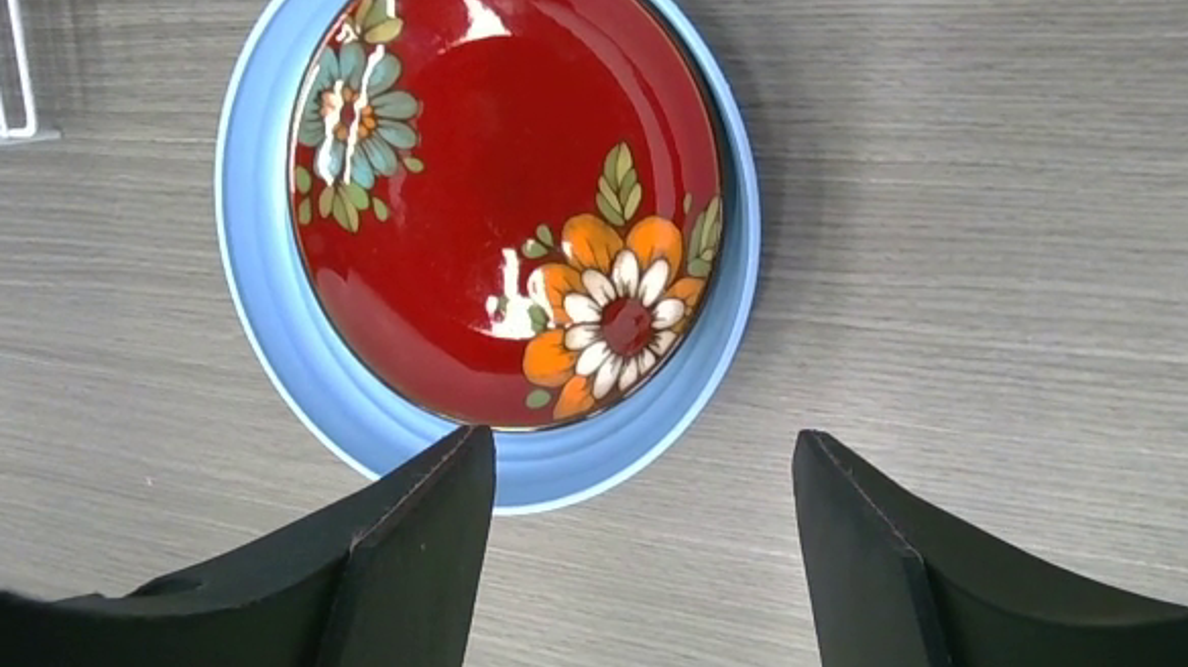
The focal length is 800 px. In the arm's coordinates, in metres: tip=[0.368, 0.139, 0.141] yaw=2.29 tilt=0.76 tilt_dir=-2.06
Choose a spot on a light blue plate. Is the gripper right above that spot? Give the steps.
Light blue plate: pixel (558, 466)
Going straight down, the gripper lands at: (762, 342)
Offset right in the image: about -0.066 m
Offset up in the image: about -0.045 m
Image right, in the arm's axes = (cos(yaw), sin(yaw)) = (cos(2.29), sin(2.29)) = (-0.659, 0.752)
Image up, in the arm's axes = (-sin(yaw), cos(yaw)) = (-0.752, -0.659)
Move = offset right * image right + offset up * image up = -0.066 * (-0.659, 0.752) + (-0.045) * (-0.752, -0.659) = (0.077, -0.020) m
New position = tip + move = (0.368, 0.139) + (0.077, -0.020) = (0.445, 0.119) m
Length of the move = sqrt(0.077^2 + (-0.020)^2) = 0.080 m
Lined up (within 0.02 m)? 0.080 >= 0.02, so no
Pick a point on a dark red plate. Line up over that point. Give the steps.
Dark red plate: pixel (509, 208)
Going straight down, the gripper lands at: (762, 342)
Offset right in the image: about -0.083 m
Offset up in the image: about 0.043 m
Image right, in the arm's axes = (cos(yaw), sin(yaw)) = (cos(2.29), sin(2.29)) = (-0.659, 0.752)
Image up, in the arm's axes = (-sin(yaw), cos(yaw)) = (-0.752, -0.659)
Move = offset right * image right + offset up * image up = -0.083 * (-0.659, 0.752) + 0.043 * (-0.752, -0.659) = (0.022, -0.091) m
New position = tip + move = (0.368, 0.139) + (0.022, -0.091) = (0.390, 0.048) m
Length of the move = sqrt(0.022^2 + (-0.091)^2) = 0.094 m
Already lined up (within 0.02 m)? 0.094 >= 0.02, so no
